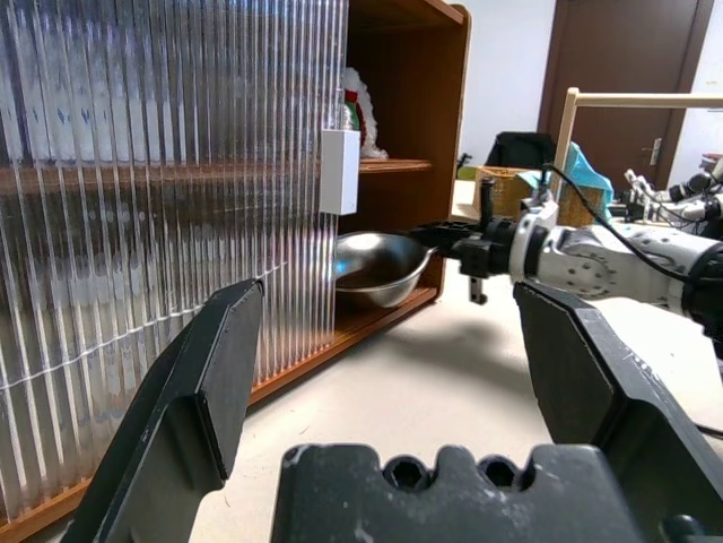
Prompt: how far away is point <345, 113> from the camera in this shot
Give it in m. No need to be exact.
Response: 0.37

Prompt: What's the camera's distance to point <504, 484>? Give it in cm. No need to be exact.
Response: 6

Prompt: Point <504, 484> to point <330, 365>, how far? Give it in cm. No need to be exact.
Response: 32

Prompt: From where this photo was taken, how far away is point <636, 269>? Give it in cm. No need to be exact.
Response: 33

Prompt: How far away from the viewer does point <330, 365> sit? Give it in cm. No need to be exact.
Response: 37

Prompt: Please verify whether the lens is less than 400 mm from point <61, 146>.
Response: Yes

